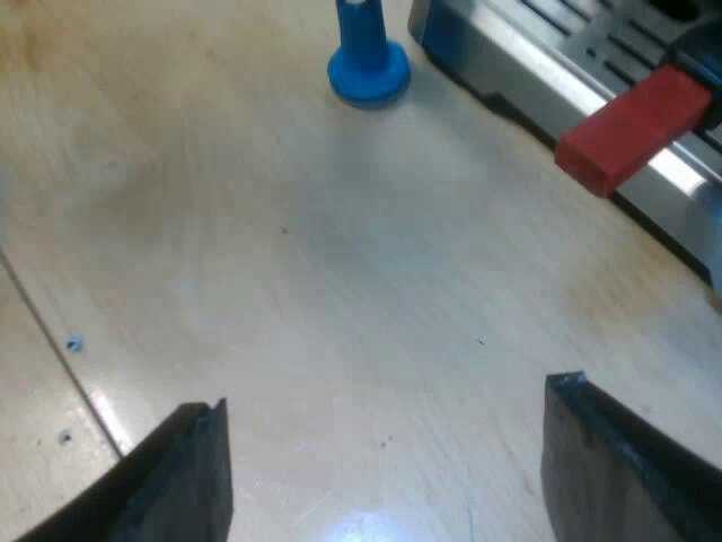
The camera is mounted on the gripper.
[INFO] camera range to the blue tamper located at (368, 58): 41.1 cm
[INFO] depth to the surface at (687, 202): 32.7 cm
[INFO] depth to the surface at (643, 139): 21.6 cm
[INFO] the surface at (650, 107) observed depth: 22.1 cm
